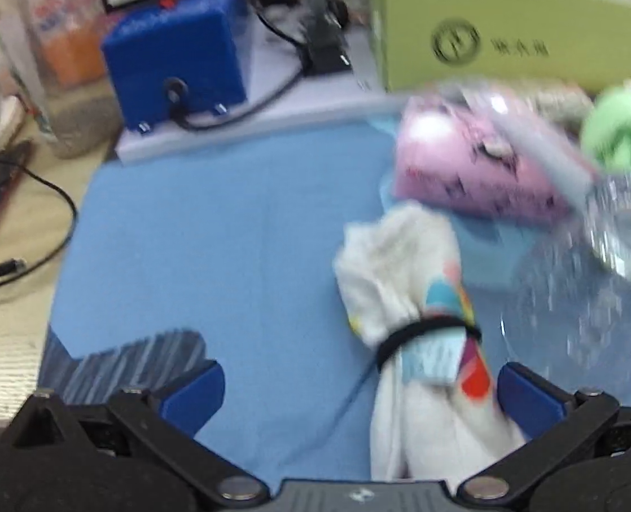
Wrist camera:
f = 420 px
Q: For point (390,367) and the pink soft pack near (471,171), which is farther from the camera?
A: pink soft pack near (471,171)
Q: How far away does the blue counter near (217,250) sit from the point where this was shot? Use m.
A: 0.236
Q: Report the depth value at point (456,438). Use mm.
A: 121
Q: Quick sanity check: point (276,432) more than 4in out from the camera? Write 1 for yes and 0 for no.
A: 1
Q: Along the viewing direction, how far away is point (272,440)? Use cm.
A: 16.8
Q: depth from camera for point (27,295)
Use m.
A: 0.244
